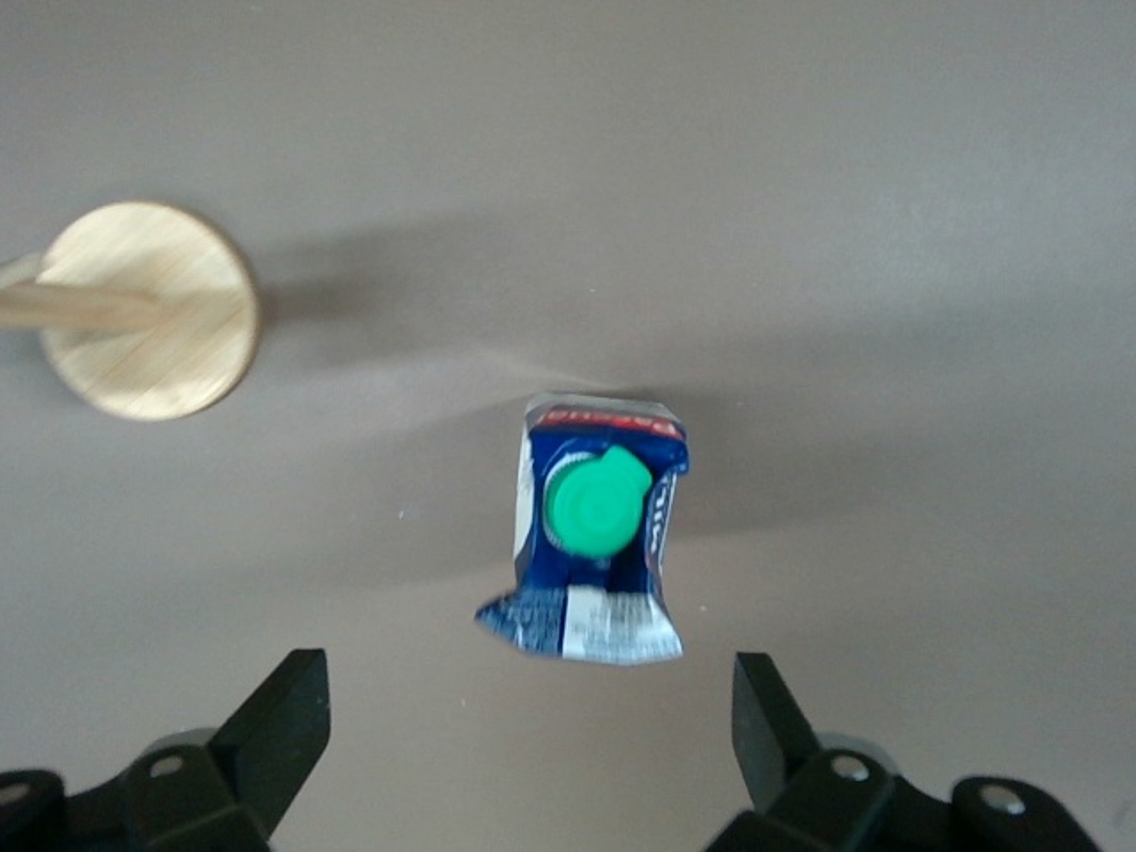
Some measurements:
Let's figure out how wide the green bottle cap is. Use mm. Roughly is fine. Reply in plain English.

The physical width of the green bottle cap comes out to 35mm.

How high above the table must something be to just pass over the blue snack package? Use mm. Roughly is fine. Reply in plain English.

Measured up from the table, the highest point of the blue snack package is at 198mm.

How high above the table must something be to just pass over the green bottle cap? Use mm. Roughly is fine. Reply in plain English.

The top of the green bottle cap is 195mm above the table.

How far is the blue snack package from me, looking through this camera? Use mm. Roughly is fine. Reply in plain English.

The blue snack package appears at a camera distance of 220mm.

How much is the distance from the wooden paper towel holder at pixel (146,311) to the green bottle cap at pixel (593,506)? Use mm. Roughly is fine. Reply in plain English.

Taking depth into account, the wooden paper towel holder at pixel (146,311) and the green bottle cap at pixel (593,506) are 307mm apart.

